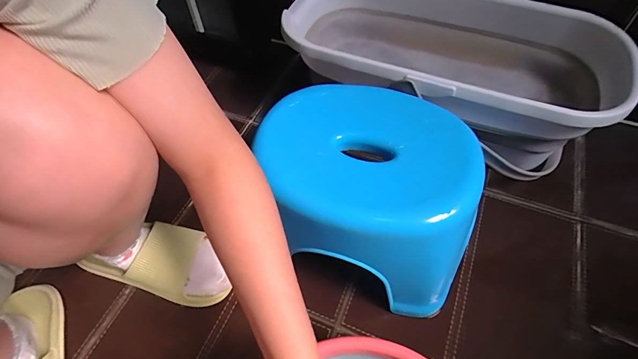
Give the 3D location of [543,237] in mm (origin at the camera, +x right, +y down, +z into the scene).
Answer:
(356, 91, 565)

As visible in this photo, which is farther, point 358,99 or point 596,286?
point 596,286

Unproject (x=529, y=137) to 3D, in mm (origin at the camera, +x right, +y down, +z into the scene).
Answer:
(306, -61, 518)

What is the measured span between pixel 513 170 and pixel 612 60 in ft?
0.846

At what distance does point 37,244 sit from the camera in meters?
0.232

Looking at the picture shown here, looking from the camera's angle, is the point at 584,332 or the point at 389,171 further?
the point at 584,332

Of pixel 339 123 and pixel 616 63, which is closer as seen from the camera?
pixel 339 123

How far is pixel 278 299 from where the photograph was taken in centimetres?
28.1

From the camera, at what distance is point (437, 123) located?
44.2 centimetres

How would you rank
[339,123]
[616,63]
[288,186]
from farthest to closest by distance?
[616,63], [339,123], [288,186]

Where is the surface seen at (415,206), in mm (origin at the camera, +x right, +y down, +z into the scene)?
(104, 29, 386)

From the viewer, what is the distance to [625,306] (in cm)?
54.6

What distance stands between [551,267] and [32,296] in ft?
2.503

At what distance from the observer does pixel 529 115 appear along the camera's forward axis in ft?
1.552

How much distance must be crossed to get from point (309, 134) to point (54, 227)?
0.958 ft

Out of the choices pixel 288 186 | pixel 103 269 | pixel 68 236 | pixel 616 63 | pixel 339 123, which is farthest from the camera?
pixel 616 63

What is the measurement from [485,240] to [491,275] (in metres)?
0.068

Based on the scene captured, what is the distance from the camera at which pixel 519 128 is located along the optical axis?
504 millimetres

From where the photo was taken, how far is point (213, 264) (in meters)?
0.518

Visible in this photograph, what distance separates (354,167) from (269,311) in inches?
8.16

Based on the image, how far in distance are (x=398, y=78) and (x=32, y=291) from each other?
60.2 centimetres

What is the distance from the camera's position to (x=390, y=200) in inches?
15.49

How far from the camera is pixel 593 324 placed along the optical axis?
584 millimetres
